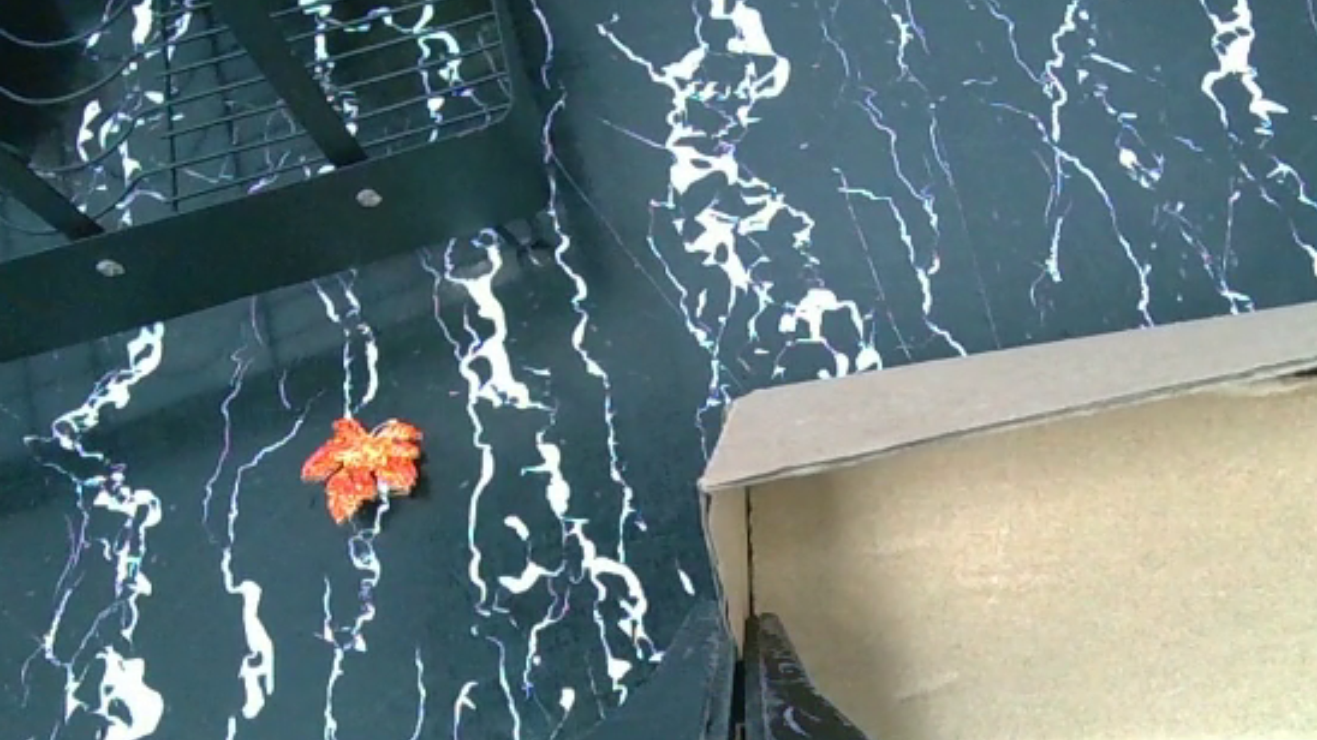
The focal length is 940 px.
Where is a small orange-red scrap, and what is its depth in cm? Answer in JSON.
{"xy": [359, 467], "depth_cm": 36.0}
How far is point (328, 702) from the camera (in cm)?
34.5
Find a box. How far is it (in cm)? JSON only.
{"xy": [1229, 529], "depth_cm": 14.8}
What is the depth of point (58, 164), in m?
0.424
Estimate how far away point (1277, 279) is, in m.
0.344
